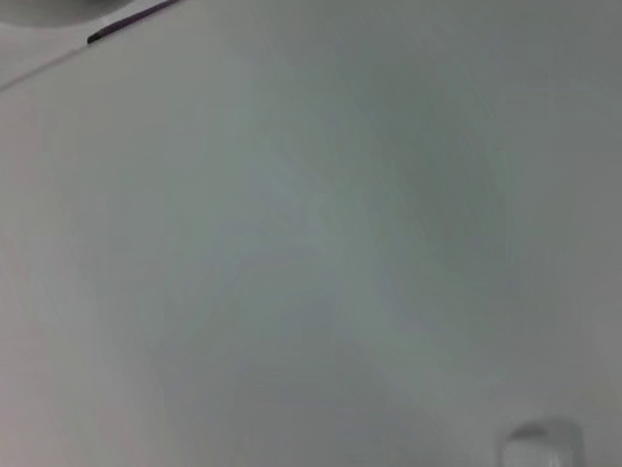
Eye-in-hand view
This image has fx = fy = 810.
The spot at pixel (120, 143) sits 7.3 inches from the camera.
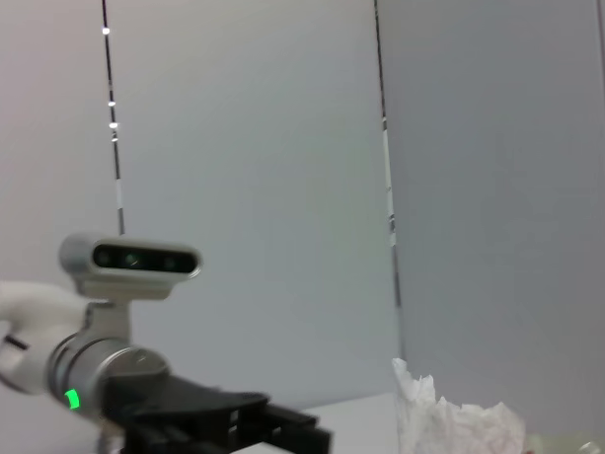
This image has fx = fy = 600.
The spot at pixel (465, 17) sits 29.1 inches from the camera.
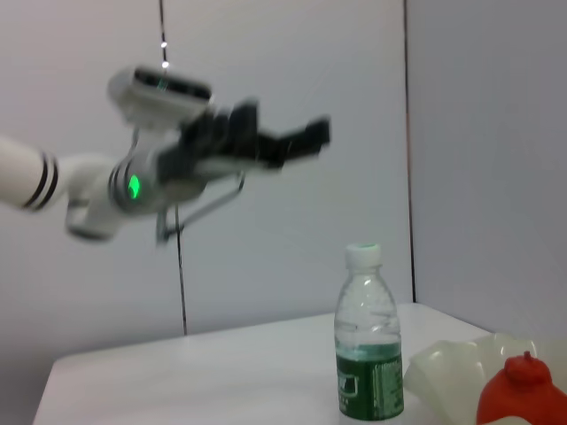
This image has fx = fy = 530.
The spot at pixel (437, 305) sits 35.3 inches from the camera.
